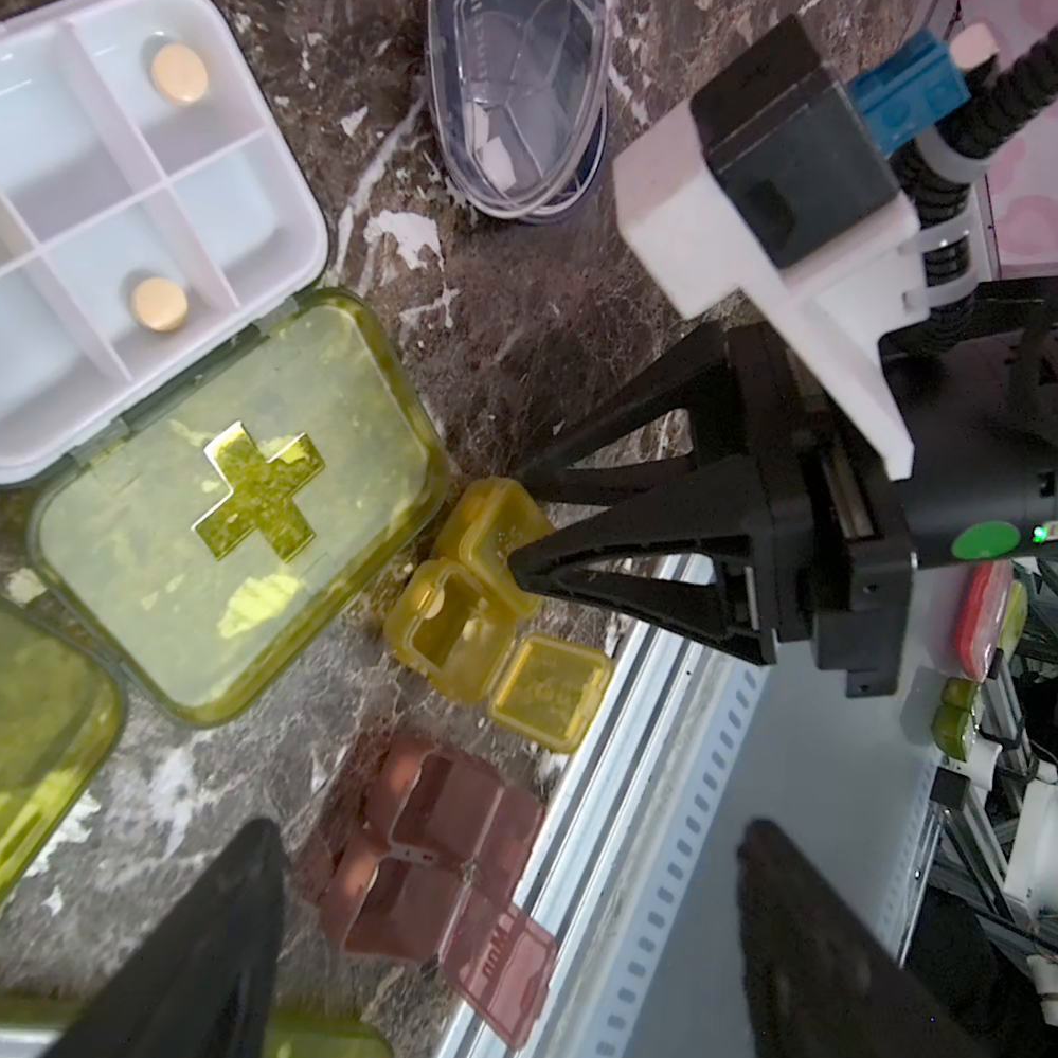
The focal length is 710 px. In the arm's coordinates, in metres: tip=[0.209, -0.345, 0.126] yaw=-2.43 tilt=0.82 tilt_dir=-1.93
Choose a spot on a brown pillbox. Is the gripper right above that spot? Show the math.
Brown pillbox: at (429, 844)
Spot straight below the gripper: (191, 630)
Gap right in the image ≈ 0.060 m
Gap up in the image ≈ -0.074 m
Image right, in the arm's axes = (cos(yaw), sin(yaw)) = (cos(-2.43), sin(-2.43)) = (-0.757, -0.653)
Image up, in the arm's axes = (-sin(yaw), cos(yaw)) = (0.653, -0.757)
Move = gap right * image right + gap up * image up = 0.060 * (-0.757, -0.653) + (-0.074) * (0.653, -0.757) = (-0.094, 0.017) m
Target = tip + move = (0.209, -0.345) + (-0.094, 0.017) = (0.115, -0.328) m
Distance to move = sqrt((-0.094)^2 + 0.017^2) = 0.096 m
Lined up (within 0.02 m)? 0.096 >= 0.02, so no
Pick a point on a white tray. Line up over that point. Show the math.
White tray: at (69, 225)
Spot straight below the gripper: (191, 630)
Gap right in the image ≈ -0.025 m
Gap up in the image ≈ 0.086 m
Image right, in the arm's axes = (cos(yaw), sin(yaw)) = (cos(-2.43), sin(-2.43)) = (-0.757, -0.653)
Image up, in the arm's axes = (-sin(yaw), cos(yaw)) = (0.653, -0.757)
Move = gap right * image right + gap up * image up = -0.025 * (-0.757, -0.653) + 0.086 * (0.653, -0.757) = (0.075, -0.049) m
Target = tip + move = (0.209, -0.345) + (0.075, -0.049) = (0.284, -0.394) m
Distance to move = sqrt(0.075^2 + (-0.049)^2) = 0.090 m
Lined up to begin with (within 0.02 m)? 0.090 >= 0.02, so no
